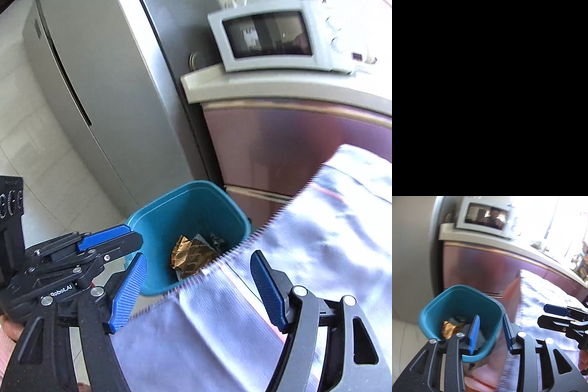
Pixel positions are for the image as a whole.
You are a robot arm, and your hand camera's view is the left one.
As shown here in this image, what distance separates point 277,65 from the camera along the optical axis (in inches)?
17.52

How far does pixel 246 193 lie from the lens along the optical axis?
0.659m

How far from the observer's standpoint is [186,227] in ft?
1.391

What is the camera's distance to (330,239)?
13.9cm

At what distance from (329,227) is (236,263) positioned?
0.102 meters

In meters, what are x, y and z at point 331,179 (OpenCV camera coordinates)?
(0.169, -0.024, 0.186)

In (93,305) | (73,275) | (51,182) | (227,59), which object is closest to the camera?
(93,305)

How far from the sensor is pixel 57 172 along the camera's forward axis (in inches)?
39.52

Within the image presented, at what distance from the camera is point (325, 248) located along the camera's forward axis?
136mm

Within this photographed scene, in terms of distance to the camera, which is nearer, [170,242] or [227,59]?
[170,242]

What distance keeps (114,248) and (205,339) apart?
0.109m

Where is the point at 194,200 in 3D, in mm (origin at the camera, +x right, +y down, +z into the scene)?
(-3, 10, 388)

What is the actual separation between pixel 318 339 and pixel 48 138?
1435 mm

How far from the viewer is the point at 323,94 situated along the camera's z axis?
0.957 ft

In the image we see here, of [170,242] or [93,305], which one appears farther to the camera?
[170,242]

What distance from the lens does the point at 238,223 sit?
286 millimetres

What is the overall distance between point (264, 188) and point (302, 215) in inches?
17.74
